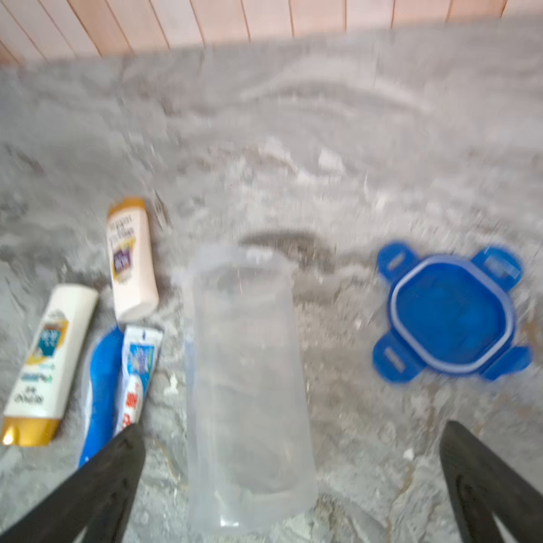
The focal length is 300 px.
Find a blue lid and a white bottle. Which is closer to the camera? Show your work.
Blue lid: at (449, 304), depth: about 23.4 cm
White bottle: at (135, 292), depth: about 26.8 cm
Comparison: 23.4 < 26.8
Answer: blue lid
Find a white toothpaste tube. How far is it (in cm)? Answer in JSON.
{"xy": [141, 344], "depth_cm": 26.0}
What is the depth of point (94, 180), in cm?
37.2
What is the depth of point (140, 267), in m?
0.282
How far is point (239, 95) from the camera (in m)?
0.394
